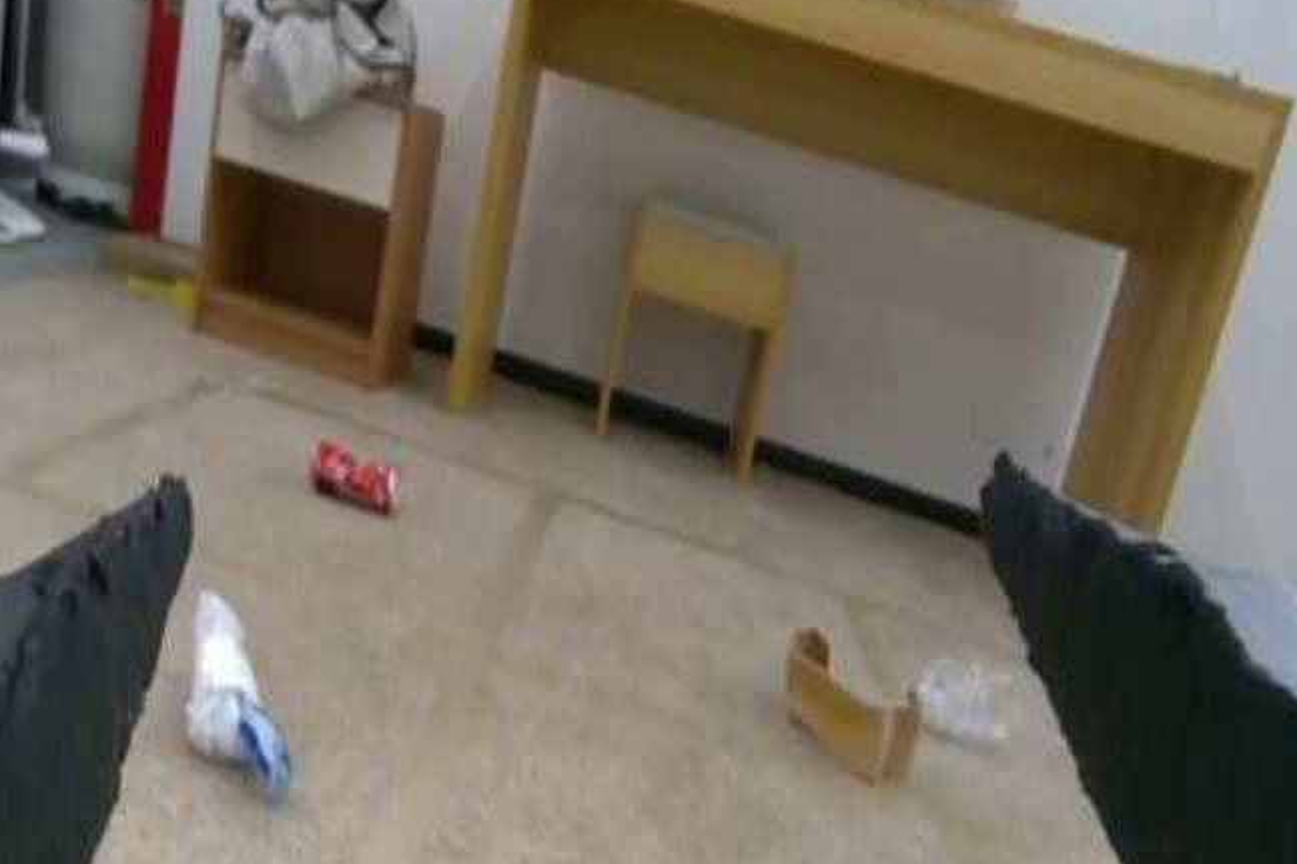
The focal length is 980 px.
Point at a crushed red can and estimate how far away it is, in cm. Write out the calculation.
Position in the image: (369, 482)
Endpoints: (311, 461), (398, 492)
Size in the image = sqrt((398 - 311)**2 + (492 - 461)**2) = 92 px
Physical size ~ 12.9 cm
Distance from the camera = focal length * physical size / size in the image = 980 * 12.9 / 92 = 137.4 cm
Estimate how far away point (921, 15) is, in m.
1.791
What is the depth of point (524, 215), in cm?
237.4
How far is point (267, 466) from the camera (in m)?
1.455
